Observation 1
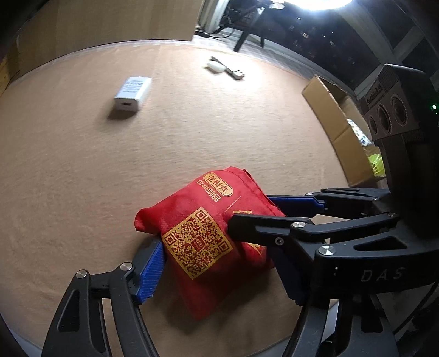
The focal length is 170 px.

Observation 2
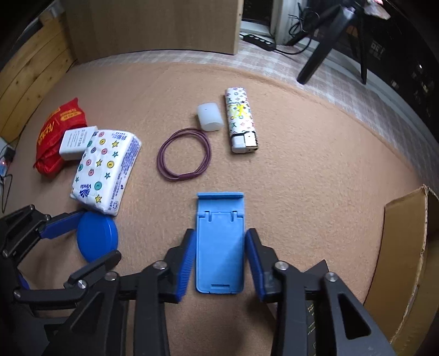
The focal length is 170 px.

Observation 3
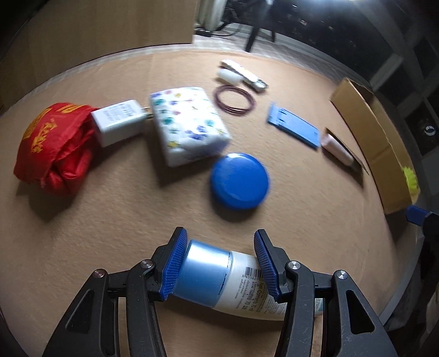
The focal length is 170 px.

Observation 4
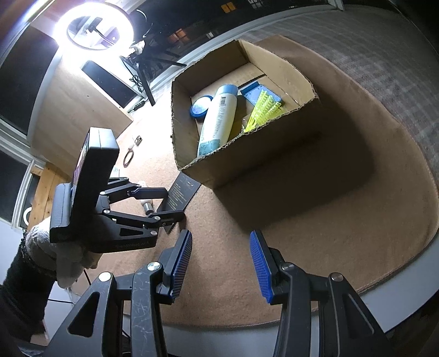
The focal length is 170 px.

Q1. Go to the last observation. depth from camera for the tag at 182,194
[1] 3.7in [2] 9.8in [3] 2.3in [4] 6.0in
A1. [2] 9.8in

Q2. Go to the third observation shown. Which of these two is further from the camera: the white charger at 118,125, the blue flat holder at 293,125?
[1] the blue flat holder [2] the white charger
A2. [1] the blue flat holder

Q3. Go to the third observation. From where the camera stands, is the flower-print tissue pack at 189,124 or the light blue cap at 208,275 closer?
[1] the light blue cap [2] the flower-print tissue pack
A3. [1] the light blue cap

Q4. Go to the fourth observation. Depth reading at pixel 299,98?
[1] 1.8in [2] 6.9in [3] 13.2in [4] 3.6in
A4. [2] 6.9in

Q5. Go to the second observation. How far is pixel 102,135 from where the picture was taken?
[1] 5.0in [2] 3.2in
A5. [1] 5.0in

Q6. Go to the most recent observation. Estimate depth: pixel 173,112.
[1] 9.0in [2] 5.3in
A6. [1] 9.0in

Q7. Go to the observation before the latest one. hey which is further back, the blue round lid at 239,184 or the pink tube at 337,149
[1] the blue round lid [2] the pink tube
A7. [2] the pink tube

